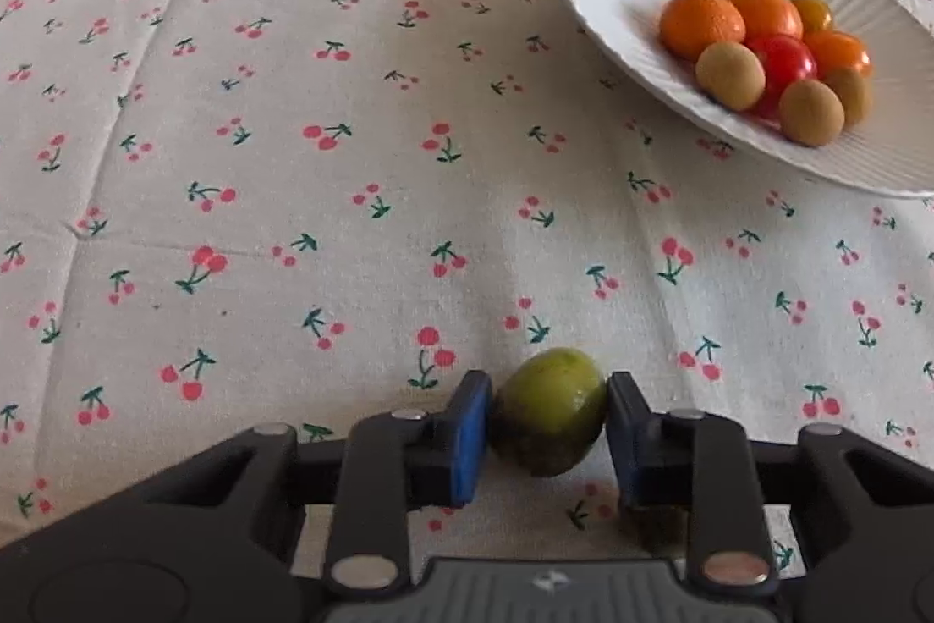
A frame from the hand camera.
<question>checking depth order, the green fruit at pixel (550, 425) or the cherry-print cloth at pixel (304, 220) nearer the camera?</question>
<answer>green fruit</answer>
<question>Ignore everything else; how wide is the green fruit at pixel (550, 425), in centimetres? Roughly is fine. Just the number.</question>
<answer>3</answer>
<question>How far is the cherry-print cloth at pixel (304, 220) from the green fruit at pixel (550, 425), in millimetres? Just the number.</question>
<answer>106</answer>
